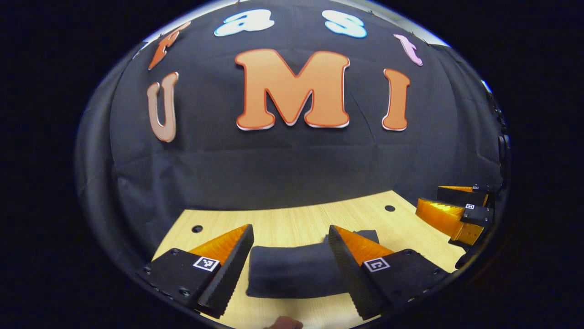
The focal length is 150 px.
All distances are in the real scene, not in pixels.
measured distance pixel (240, 266) to pixel (222, 253) = 2.1 cm.
camera range to pixel (352, 242) = 10.1 cm.
Distance (pixel (186, 253), pixel (352, 242)) = 12.8 cm.
Distance (pixel (342, 239), pixel (229, 270)) = 9.6 cm.
pixel (186, 253) observed depth = 6.0 cm.
depth at pixel (346, 270) = 7.1 cm.
